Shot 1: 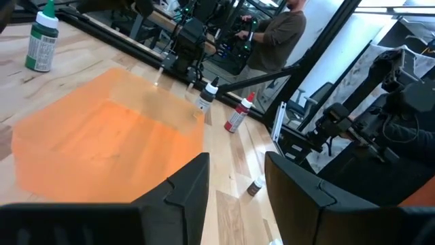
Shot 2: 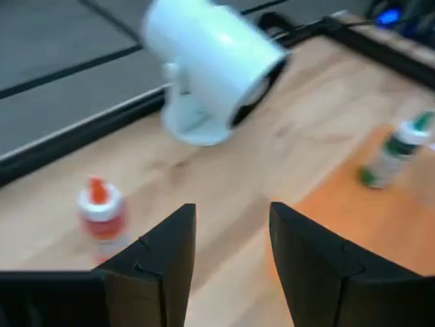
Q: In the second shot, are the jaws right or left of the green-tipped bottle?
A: left
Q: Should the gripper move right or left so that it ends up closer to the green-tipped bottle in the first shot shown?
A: left
